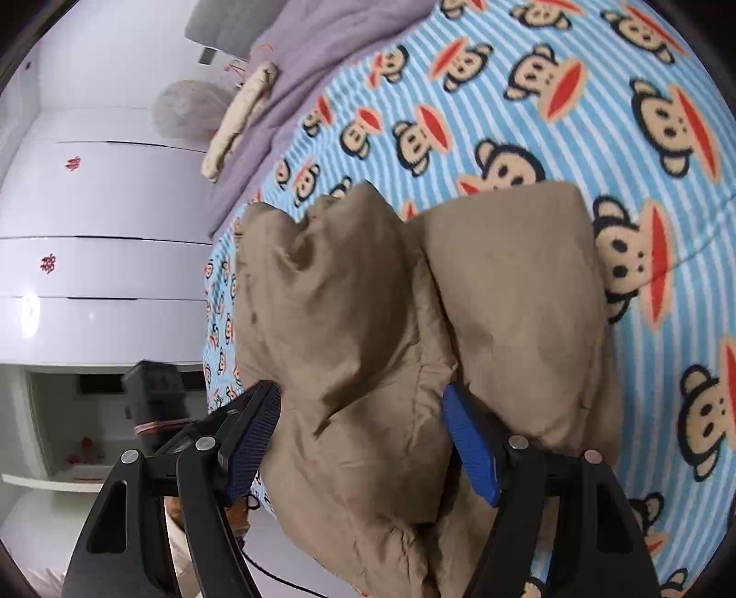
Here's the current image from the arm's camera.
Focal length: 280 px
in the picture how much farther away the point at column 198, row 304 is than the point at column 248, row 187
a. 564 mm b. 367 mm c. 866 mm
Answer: c. 866 mm
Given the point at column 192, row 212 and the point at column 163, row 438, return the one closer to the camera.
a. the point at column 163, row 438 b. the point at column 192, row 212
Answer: a. the point at column 163, row 438
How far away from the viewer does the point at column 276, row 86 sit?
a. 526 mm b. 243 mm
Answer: a. 526 mm
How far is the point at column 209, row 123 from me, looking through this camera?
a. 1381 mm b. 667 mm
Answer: a. 1381 mm
